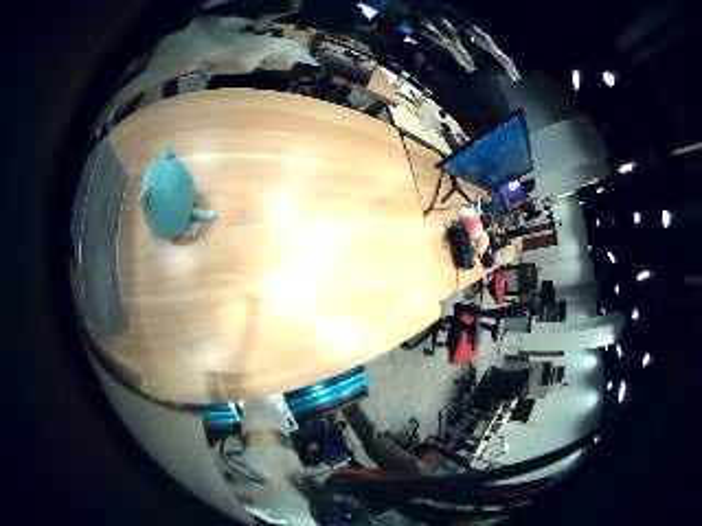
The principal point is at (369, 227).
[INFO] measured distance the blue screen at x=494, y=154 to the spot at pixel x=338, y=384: 0.961m
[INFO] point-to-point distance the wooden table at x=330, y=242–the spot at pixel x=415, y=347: 1.523m
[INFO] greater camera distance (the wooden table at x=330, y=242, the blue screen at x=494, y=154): the blue screen
